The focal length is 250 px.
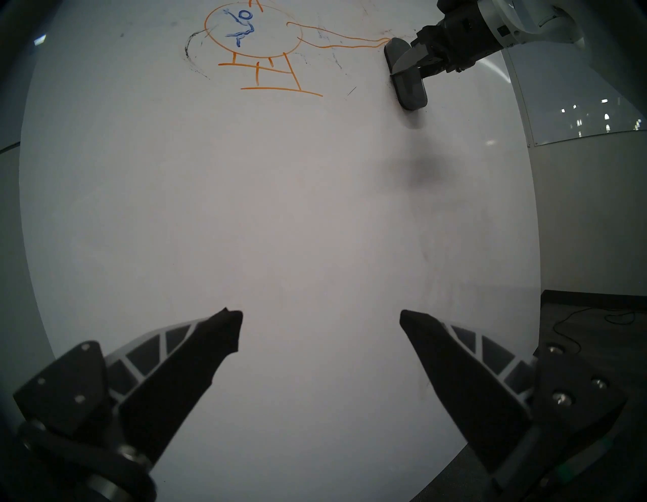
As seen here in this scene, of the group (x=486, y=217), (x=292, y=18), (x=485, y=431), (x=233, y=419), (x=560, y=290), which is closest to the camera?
(x=485, y=431)

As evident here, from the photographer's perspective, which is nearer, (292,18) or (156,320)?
(156,320)

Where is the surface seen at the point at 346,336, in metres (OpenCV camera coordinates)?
(0.033, 0.114, 0.319)

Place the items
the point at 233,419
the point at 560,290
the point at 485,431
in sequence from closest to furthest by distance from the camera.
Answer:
the point at 485,431 → the point at 233,419 → the point at 560,290

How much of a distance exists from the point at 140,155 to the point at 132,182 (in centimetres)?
2.7

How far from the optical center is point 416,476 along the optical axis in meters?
0.40

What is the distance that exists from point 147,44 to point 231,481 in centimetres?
48.3

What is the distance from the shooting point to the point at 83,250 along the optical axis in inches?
7.06

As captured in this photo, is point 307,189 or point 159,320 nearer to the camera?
point 159,320

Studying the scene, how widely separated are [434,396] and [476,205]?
1.307ft

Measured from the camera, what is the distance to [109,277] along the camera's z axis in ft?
0.62

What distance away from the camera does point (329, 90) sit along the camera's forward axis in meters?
0.32

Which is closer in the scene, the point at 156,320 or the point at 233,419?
the point at 156,320

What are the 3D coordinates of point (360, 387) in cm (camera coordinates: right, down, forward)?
(5.4, 19.1, 32.8)

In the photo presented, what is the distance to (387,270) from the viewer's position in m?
0.36

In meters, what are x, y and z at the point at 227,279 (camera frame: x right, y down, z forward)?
(-0.096, 0.031, 0.245)

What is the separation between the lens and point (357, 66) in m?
0.34

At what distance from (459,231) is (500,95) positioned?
1.750ft

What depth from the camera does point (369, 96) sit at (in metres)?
0.35

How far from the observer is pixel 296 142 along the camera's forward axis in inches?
11.34

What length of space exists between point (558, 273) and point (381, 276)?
2162 millimetres

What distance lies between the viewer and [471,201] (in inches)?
19.54

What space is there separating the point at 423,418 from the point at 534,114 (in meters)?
2.17
